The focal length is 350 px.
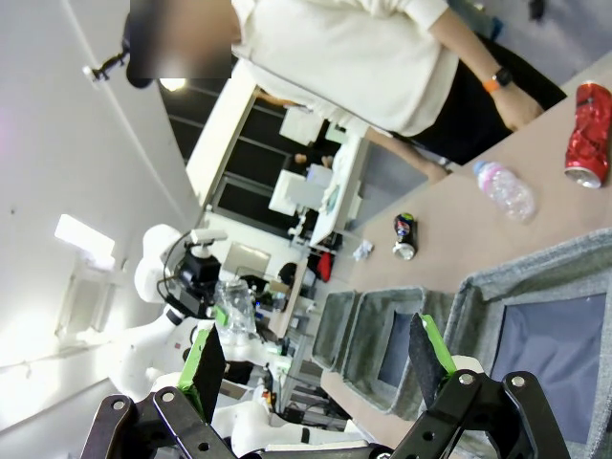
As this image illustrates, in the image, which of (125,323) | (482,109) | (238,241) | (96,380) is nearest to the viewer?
(482,109)

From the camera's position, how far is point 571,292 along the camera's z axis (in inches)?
12.02

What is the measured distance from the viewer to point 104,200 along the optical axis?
2.671m

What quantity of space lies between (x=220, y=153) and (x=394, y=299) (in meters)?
6.445

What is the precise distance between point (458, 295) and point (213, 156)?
670.6cm

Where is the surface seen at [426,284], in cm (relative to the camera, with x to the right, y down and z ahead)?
(25.3, 9.8, 69.0)

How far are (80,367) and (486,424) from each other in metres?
3.691

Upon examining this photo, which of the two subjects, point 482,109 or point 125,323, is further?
point 125,323

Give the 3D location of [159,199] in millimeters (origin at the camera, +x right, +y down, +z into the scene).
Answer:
(-1743, -454, 3995)

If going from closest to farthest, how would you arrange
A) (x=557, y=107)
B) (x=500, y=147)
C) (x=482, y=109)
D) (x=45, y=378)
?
(x=557, y=107)
(x=500, y=147)
(x=482, y=109)
(x=45, y=378)

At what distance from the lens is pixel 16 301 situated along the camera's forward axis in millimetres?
1716

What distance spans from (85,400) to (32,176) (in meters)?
2.597

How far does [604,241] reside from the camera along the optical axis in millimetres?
220

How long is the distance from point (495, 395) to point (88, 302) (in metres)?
3.421

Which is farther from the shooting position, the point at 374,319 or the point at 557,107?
the point at 374,319

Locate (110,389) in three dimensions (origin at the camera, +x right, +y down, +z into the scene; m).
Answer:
(-2.472, 1.954, 3.729)

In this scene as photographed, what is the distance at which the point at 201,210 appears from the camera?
650.3cm

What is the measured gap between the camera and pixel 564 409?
0.258 m

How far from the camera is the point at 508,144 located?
0.535 metres

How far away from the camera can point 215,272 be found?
0.677 metres

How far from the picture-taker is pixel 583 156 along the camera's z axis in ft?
0.977

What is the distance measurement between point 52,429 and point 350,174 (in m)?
3.389

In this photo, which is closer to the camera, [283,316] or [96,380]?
[283,316]
